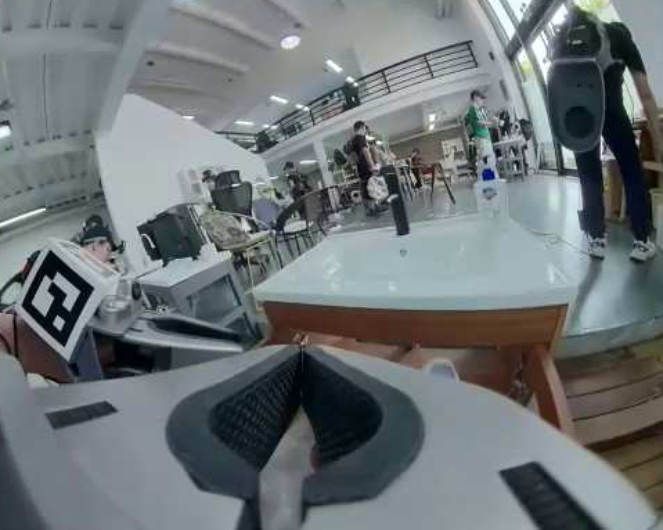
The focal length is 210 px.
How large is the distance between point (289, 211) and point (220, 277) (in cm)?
85.3

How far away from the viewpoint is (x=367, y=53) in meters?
3.916

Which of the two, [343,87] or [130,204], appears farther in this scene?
[343,87]

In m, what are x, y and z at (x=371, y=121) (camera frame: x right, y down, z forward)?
(1.178, -3.825, 4.891)

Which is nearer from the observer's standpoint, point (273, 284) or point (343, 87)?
point (273, 284)

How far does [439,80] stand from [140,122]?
6505mm

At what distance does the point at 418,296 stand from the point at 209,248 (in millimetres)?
1167

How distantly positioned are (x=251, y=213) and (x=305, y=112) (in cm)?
512.0

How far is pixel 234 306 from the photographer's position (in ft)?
4.019

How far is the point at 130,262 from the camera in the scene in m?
2.016

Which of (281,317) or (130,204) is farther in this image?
(130,204)

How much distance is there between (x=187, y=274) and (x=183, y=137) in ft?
13.340

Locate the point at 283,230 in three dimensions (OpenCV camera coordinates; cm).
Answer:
(-43.0, -30.8, 181.2)

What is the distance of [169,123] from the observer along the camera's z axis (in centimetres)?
281.2

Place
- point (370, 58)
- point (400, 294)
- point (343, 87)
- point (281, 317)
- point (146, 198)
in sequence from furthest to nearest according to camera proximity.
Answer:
1. point (343, 87)
2. point (370, 58)
3. point (146, 198)
4. point (281, 317)
5. point (400, 294)

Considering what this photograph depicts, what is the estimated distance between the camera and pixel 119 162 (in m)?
1.884

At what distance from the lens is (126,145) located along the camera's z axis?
1.975 metres

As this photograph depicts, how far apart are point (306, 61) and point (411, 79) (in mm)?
2861

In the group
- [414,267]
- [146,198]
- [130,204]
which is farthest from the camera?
[146,198]

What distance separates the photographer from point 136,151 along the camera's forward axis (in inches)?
85.18

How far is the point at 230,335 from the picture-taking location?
196mm

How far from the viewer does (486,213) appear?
43.4 centimetres

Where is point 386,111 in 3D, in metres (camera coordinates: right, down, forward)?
(1.553, -3.937, 4.611)
